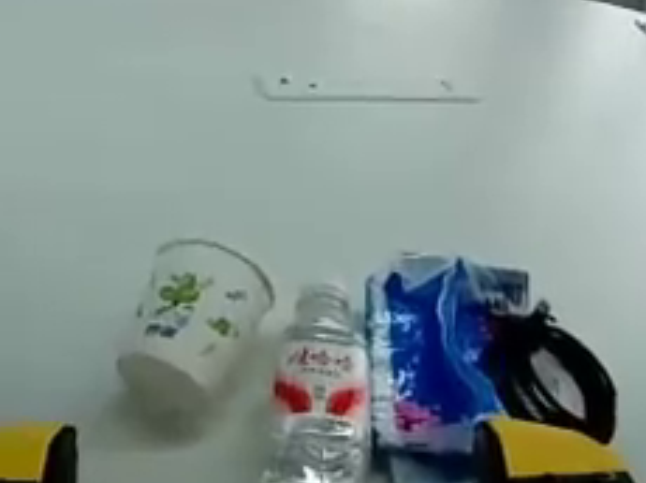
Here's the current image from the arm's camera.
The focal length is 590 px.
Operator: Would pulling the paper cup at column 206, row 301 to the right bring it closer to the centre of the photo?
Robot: yes
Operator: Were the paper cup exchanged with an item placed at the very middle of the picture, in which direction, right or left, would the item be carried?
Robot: left
